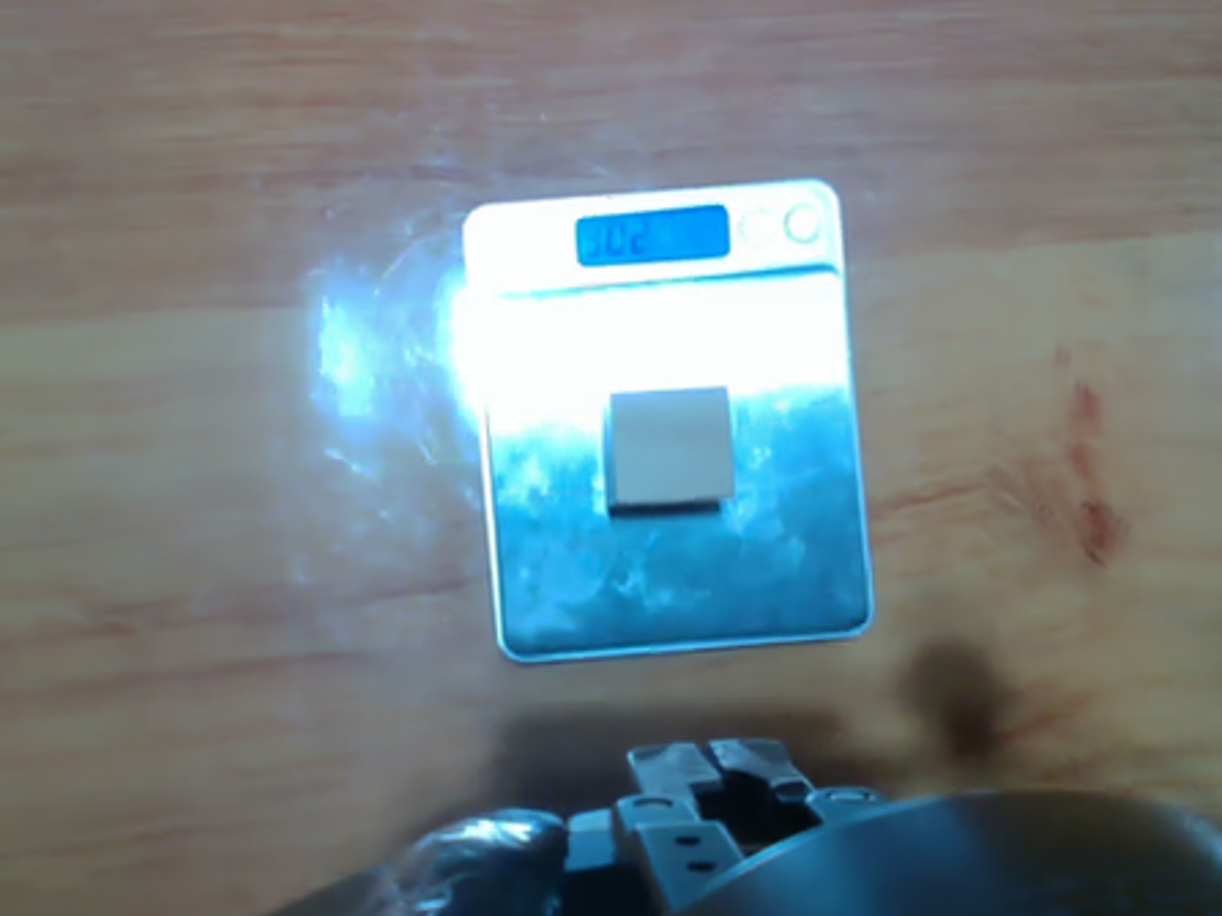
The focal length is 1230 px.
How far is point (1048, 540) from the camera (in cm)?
35.6
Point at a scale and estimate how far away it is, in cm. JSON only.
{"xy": [654, 299], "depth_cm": 34.6}
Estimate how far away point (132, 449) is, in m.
0.357
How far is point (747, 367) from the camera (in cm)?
34.5
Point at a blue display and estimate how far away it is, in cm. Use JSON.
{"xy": [679, 233], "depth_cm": 34.8}
